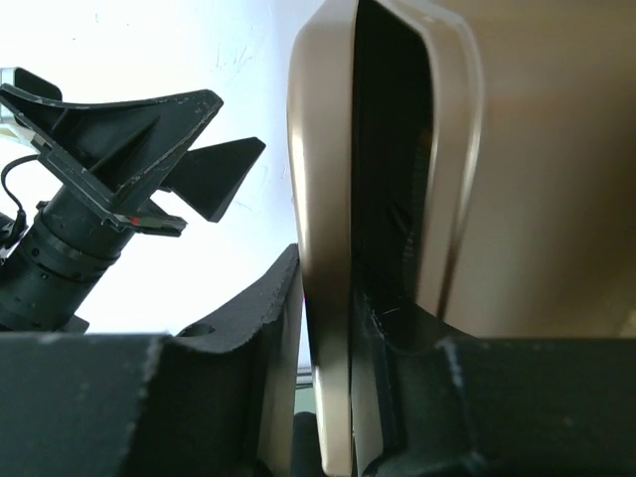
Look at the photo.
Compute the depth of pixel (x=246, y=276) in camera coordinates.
About 647 mm.
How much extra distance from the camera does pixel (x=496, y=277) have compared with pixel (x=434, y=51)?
About 23 mm.
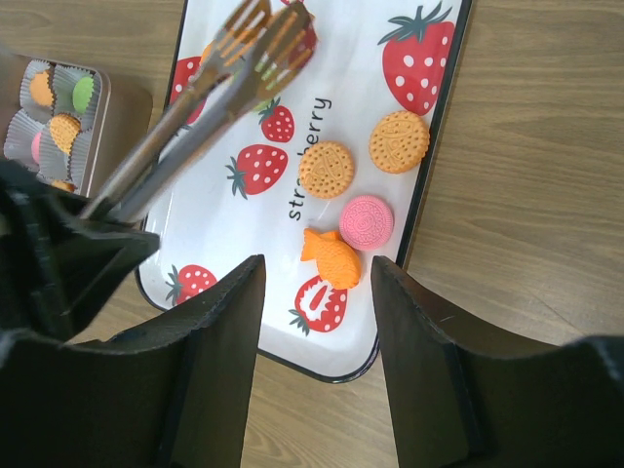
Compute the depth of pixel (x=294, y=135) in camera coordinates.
About 335 mm.
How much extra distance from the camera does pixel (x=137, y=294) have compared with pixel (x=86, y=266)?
About 227 mm.
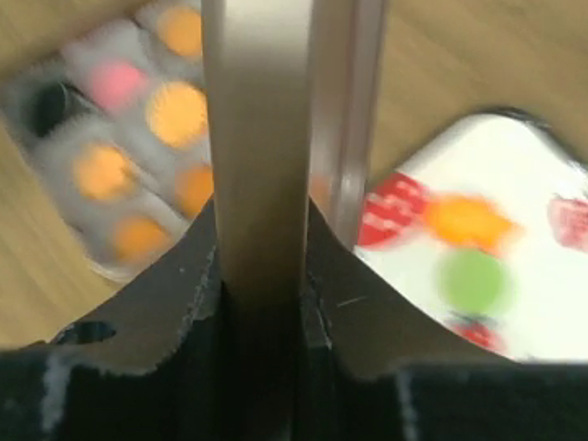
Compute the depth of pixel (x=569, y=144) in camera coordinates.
About 505 mm.
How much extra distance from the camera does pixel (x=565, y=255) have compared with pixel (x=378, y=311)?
About 370 mm.
